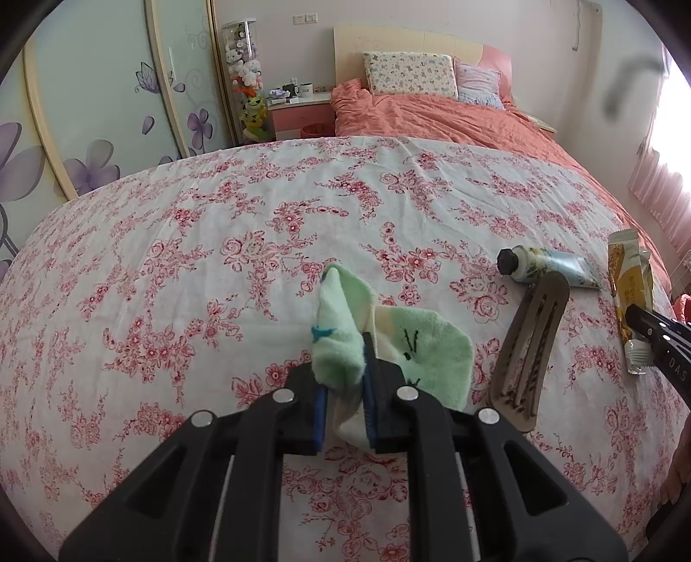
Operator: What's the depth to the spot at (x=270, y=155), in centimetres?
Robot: 28.1 cm
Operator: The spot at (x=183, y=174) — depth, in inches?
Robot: 10.9 in
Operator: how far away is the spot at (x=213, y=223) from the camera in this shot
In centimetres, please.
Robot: 20.2 cm
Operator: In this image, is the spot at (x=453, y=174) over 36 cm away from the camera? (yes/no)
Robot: no
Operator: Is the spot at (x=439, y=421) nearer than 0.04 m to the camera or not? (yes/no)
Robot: no
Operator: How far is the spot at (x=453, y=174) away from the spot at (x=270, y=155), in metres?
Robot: 0.207 m
